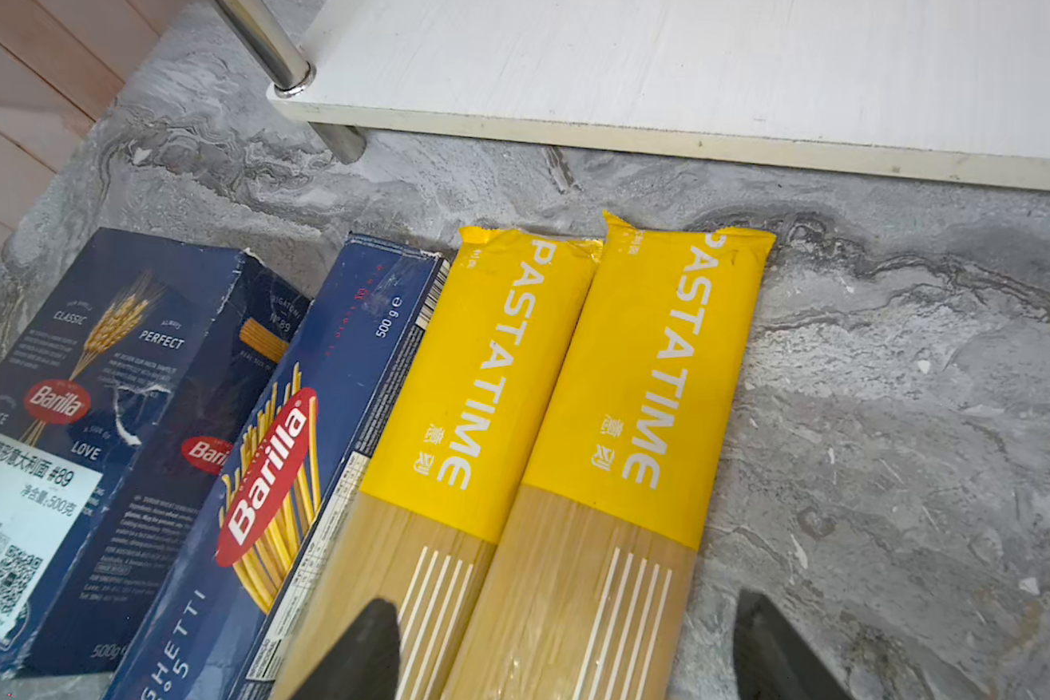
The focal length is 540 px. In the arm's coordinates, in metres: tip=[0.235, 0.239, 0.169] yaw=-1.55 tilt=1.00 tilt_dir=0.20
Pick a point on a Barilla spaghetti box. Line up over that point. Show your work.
Barilla spaghetti box: pixel (261, 515)
Going straight down, the gripper lands at: (664, 640)
Offset right in the image: about -0.183 m
Offset up in the image: about 0.049 m
Image right, in the arm's axes = (cos(yaw), sin(yaw)) = (cos(-1.55), sin(-1.55)) = (0.021, -1.000)
Image up, in the arm's axes = (-sin(yaw), cos(yaw)) = (1.000, 0.021)
Move = offset right * image right + offset up * image up = -0.183 * (0.021, -1.000) + 0.049 * (1.000, 0.021) = (0.045, 0.184) m
Target = tip + move = (0.235, 0.239) + (0.045, 0.184) = (0.280, 0.423) m
Distance to move = sqrt(0.045^2 + 0.184^2) = 0.189 m
Already lined up (within 0.02 m)? 0.189 >= 0.02, so no
